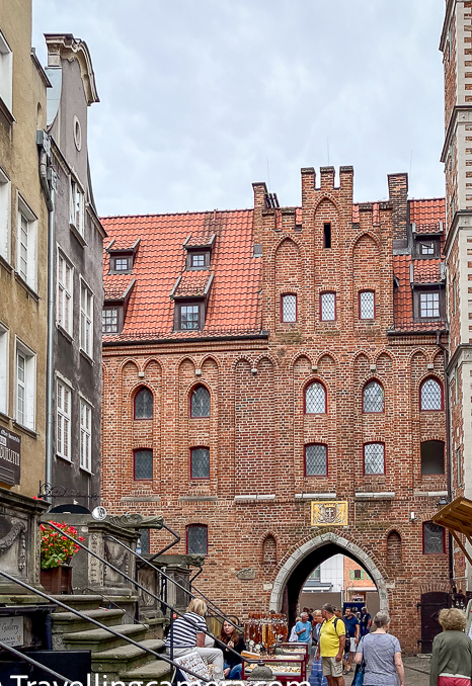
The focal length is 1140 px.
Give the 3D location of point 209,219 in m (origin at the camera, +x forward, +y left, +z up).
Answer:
(42.65, 1.00, 4.64)

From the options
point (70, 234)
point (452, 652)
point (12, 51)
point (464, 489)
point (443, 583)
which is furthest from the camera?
point (443, 583)

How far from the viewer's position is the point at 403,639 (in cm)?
3507

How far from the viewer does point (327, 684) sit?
20315mm

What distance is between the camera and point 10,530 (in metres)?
9.93

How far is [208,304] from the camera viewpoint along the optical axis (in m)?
39.3

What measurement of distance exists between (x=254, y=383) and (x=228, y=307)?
10.1 feet

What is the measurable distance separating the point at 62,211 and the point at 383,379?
1709cm

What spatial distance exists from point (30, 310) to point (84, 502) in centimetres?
623

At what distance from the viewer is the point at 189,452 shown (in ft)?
123

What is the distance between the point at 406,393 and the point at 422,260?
508 centimetres

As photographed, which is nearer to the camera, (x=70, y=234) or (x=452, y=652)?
(x=452, y=652)

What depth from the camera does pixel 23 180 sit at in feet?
63.1

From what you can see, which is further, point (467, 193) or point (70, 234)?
point (467, 193)

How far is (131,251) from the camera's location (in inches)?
1628

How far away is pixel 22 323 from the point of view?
19.0 m

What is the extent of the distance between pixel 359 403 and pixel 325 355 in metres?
1.90

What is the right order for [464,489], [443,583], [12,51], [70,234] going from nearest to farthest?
1. [12,51]
2. [70,234]
3. [464,489]
4. [443,583]

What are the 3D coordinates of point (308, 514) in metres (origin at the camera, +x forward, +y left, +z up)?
(36.52, -2.31, -5.48)

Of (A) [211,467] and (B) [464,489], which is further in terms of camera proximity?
(A) [211,467]

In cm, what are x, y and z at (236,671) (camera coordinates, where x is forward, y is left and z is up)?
(1412, -1, -404)

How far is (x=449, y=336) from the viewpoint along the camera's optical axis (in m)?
36.0

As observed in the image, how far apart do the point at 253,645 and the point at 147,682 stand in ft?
32.5
